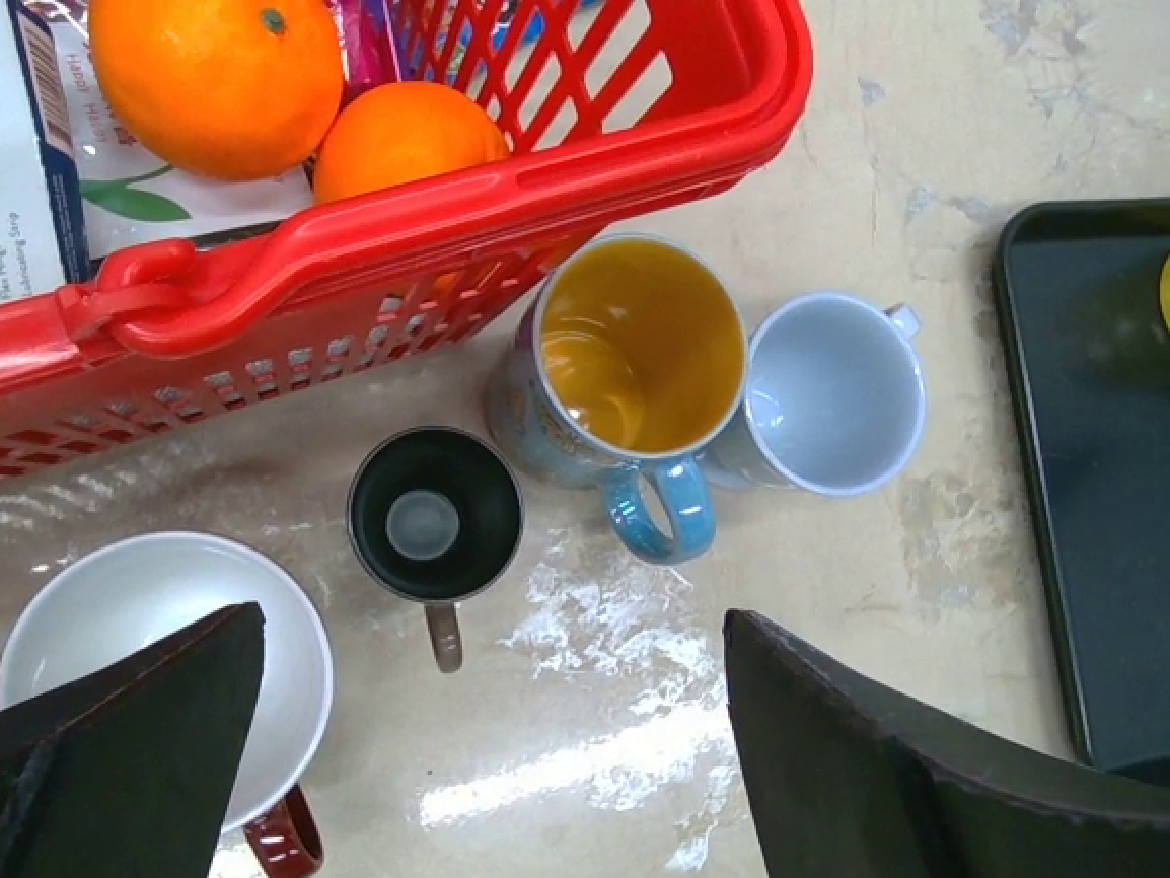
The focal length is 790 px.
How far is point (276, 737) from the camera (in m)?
0.299
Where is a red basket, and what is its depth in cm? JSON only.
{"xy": [181, 335], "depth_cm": 13.7}
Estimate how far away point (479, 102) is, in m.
0.300
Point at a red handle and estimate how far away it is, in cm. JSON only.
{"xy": [284, 836], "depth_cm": 29.4}
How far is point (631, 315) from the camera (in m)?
0.352
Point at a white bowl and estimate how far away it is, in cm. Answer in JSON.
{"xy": [144, 587], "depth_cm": 31.4}
